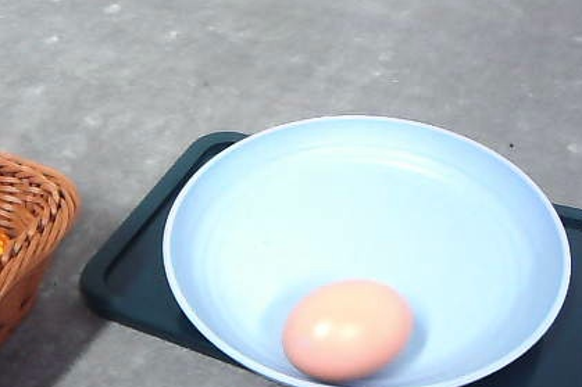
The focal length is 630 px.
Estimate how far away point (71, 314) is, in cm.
32.7
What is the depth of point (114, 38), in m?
0.53
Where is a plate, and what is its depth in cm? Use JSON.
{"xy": [402, 204], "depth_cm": 35.9}
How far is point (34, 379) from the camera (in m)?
0.30
